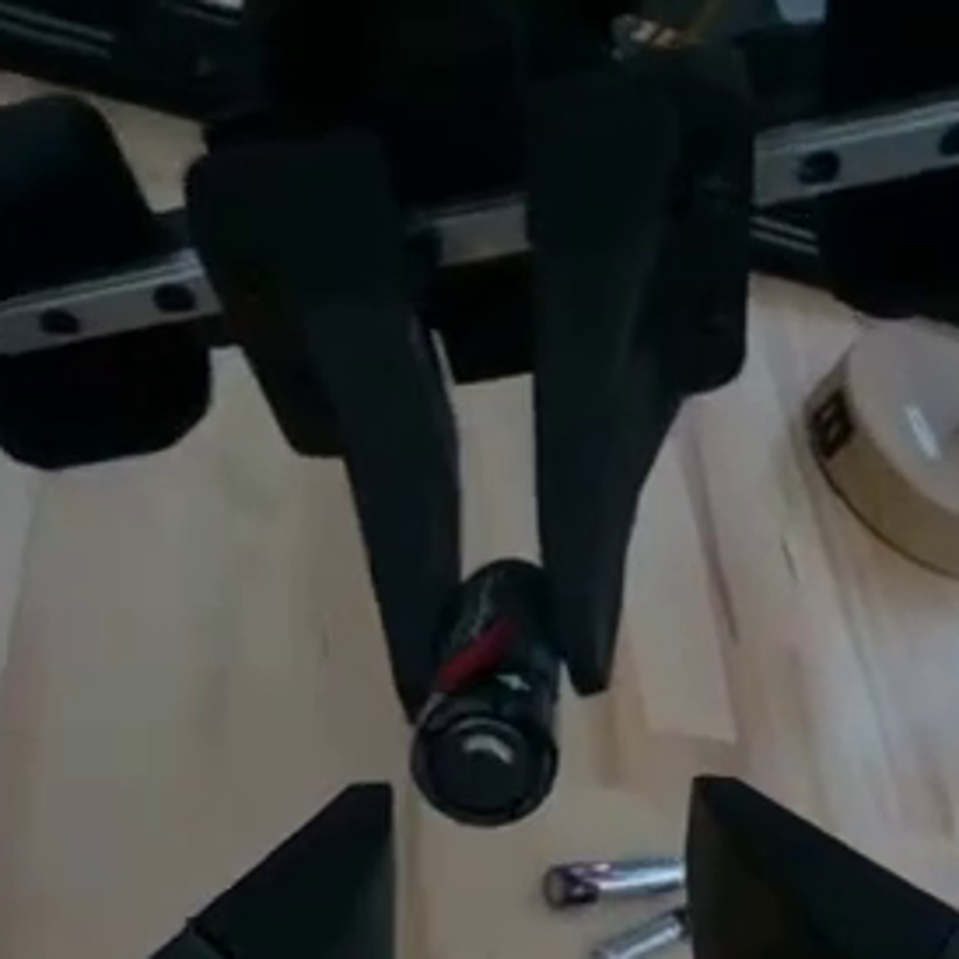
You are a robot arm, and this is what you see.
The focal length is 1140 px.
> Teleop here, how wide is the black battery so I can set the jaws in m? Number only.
0.013
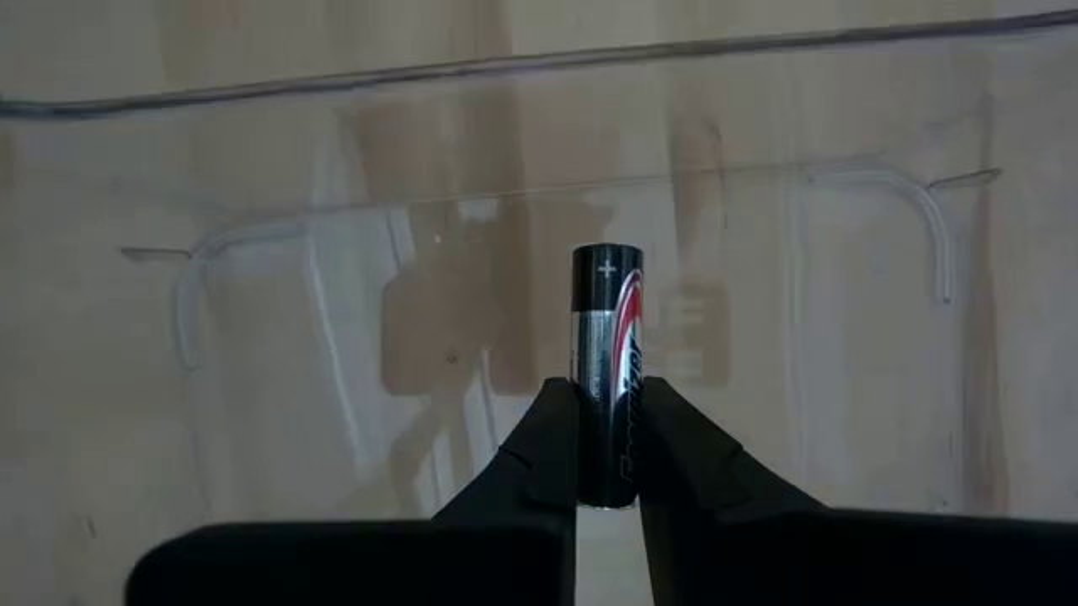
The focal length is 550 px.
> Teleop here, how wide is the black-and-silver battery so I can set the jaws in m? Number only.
0.012
